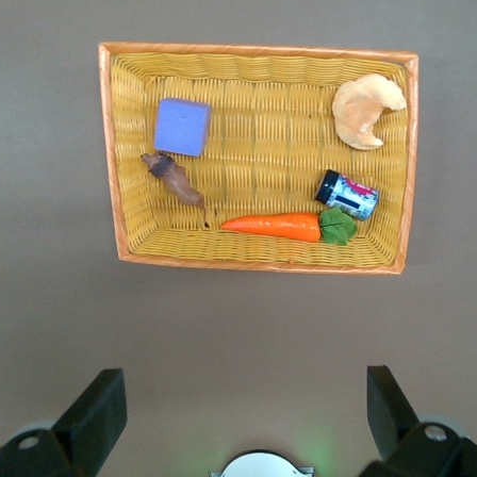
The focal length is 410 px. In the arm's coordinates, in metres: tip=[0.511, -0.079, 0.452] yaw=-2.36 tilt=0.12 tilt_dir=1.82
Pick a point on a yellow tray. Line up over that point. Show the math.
Yellow tray: pixel (251, 64)
Spot straight below the gripper: (283, 196)
Offset right in the image ≈ -0.037 m
Offset up in the image ≈ 0.176 m
Image right, in the arm's axes = (cos(yaw), sin(yaw)) = (cos(-2.36), sin(-2.36)) = (-0.710, -0.704)
Image up, in the arm's axes = (-sin(yaw), cos(yaw)) = (0.704, -0.710)
Move = offset right × image right + offset up × image up = -0.037 × (-0.710, -0.704) + 0.176 × (0.704, -0.710) = (0.150, -0.099) m
Target = tip + move = (0.511, -0.079) + (0.150, -0.099) = (0.661, -0.178) m
Length of the move = √(0.150² + (-0.099)²) = 0.180 m
Lined up before the move (within 0.02 m)? 0.180 ≥ 0.02, so no
